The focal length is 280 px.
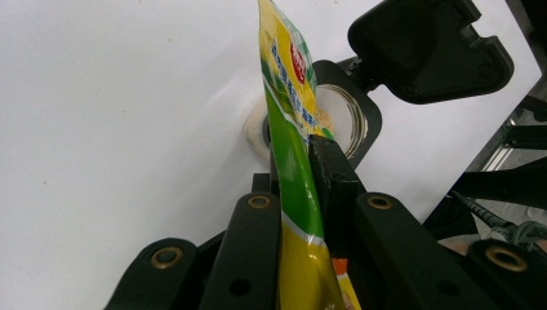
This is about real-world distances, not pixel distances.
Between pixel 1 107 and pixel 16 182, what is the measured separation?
5.6 cm

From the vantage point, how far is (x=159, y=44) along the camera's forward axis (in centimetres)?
23.1

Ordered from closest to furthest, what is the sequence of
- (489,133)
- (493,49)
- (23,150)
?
1. (493,49)
2. (23,150)
3. (489,133)

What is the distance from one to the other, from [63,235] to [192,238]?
0.329ft

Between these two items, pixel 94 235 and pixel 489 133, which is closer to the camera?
pixel 94 235

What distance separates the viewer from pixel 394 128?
31.2 cm

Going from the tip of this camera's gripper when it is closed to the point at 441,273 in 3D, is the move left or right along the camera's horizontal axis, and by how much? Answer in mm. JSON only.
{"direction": "right", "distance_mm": 22}

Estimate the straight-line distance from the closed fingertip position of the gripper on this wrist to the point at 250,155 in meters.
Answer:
0.16

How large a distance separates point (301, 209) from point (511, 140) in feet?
5.41

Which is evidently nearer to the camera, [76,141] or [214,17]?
[76,141]

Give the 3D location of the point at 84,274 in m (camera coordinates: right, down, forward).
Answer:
(-0.156, 0.099, 0.230)

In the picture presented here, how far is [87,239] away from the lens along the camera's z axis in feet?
0.75

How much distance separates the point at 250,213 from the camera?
72mm

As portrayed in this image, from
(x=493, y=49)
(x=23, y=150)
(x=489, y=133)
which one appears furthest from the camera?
(x=489, y=133)

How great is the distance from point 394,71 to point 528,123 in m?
1.59

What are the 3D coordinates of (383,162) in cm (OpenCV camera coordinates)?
(12.3, 0.8, 31.2)

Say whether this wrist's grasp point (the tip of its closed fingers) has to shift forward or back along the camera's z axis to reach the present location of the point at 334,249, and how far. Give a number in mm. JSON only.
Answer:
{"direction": "back", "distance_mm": 26}

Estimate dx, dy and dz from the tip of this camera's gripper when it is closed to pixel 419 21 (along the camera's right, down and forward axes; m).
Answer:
(0.064, -0.070, 0.029)

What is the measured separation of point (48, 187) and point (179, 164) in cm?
9.9

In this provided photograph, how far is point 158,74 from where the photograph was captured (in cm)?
23.3

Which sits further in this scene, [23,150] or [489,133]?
[489,133]

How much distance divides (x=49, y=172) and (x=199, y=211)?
4.69 inches

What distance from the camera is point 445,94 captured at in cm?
17.0

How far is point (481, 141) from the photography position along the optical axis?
13.91 inches

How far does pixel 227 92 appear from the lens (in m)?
0.25

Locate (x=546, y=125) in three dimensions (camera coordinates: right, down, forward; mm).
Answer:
(1194, -128, 1218)

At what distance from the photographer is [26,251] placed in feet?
0.71
